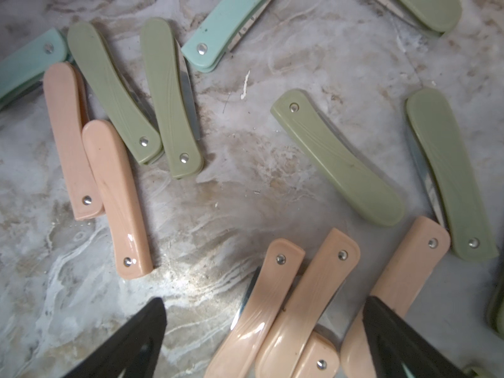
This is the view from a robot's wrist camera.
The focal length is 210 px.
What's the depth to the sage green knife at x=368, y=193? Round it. 5 in
